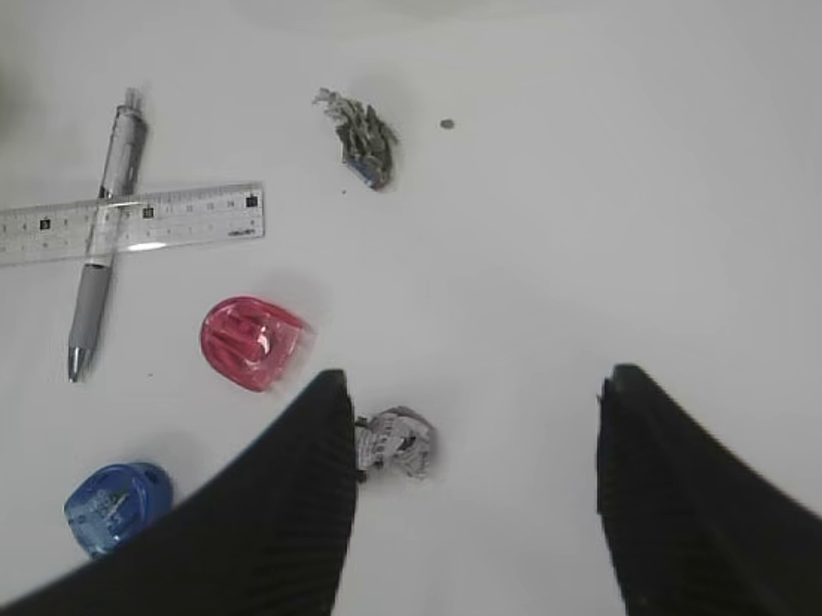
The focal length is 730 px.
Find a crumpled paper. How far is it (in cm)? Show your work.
Position in the image: (396, 439)
Endpoints: (394, 408), (398, 470)
Span in the image = √((398 - 394)² + (470 - 408)²) = 62 px
Actual span ≈ 2.6 cm
Distance from the camera = focal length × actual span / span in the image = 730 × 2.6 / 62 = 30.6 cm
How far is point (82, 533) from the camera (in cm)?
31.4
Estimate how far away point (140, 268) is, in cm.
36.0
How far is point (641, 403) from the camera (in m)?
0.10
